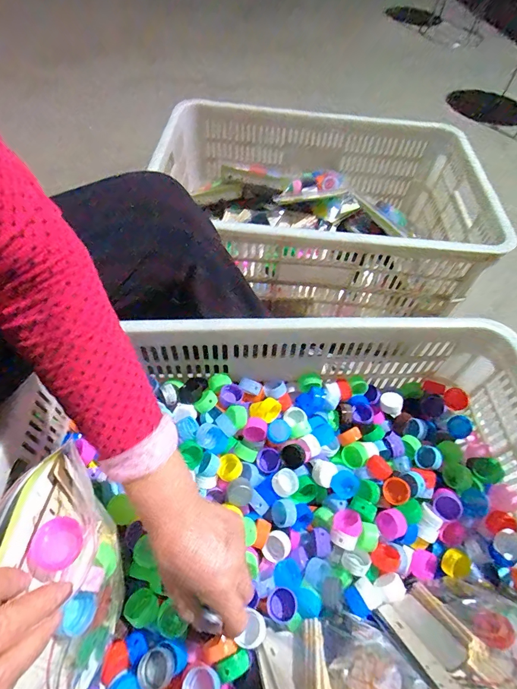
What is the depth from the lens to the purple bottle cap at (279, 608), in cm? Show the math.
Edge pixels: (281, 587), (281, 624)
Real span parallel to the image plane ~ 4.1 cm
Span in the image = 624 - 587 = 37 px
Focal length ~ 370 px
Distance from the camera = focal length * real span / span in the image = 370 * 4.1 / 37 = 41.0 cm
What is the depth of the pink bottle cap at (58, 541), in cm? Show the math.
Edge pixels: (29, 546), (82, 546)
Real span parallel to the image plane ~ 3.9 cm
Span in the image = 82 - 29 = 53 px
Distance from the camera = focal length * real span / span in the image = 370 * 3.9 / 53 = 27.2 cm
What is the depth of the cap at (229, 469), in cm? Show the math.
Edge pixels: (229, 453), (229, 482)
Real span parallel to the image plane ~ 3.9 cm
Span in the image = 482 - 453 = 29 px
Distance from the camera = focal length * real span / span in the image = 370 * 3.9 / 29 = 49.8 cm
